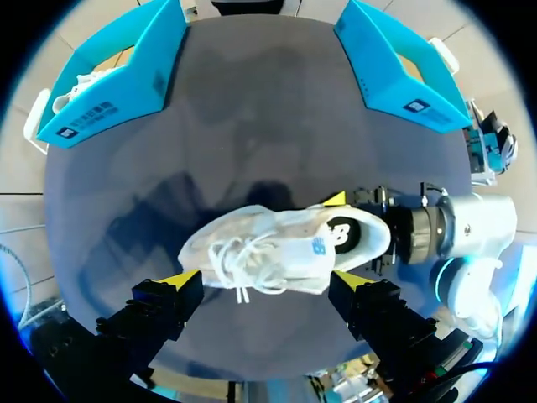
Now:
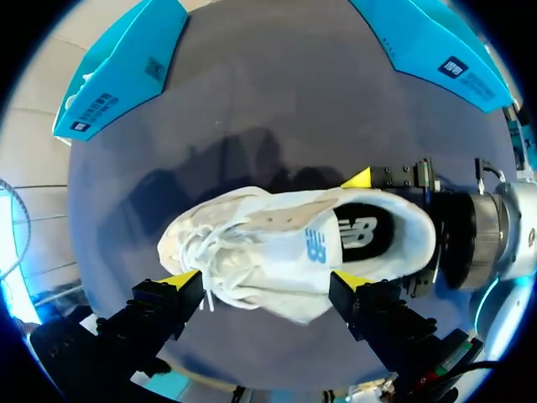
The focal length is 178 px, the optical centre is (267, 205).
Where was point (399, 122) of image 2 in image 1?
[366, 152]
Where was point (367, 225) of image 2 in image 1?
[342, 229]
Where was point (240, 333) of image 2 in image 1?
[244, 327]
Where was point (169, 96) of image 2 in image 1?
[171, 112]
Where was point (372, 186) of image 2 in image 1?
[346, 203]
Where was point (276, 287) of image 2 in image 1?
[292, 276]
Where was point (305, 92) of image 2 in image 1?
[296, 127]
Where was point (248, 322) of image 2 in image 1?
[252, 316]
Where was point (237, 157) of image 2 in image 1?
[241, 179]
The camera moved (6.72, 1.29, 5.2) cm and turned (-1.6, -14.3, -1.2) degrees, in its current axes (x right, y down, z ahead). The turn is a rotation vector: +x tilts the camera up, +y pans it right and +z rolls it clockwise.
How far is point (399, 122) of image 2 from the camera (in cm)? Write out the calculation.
Match in image 1: (366, 152)
Lens distortion: too large to triangulate
Estimated depth ≈ 17.9 cm
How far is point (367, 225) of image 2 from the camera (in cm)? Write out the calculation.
Match in image 1: (342, 229)
Lens distortion: too large to triangulate
Estimated depth ≈ 16.1 cm
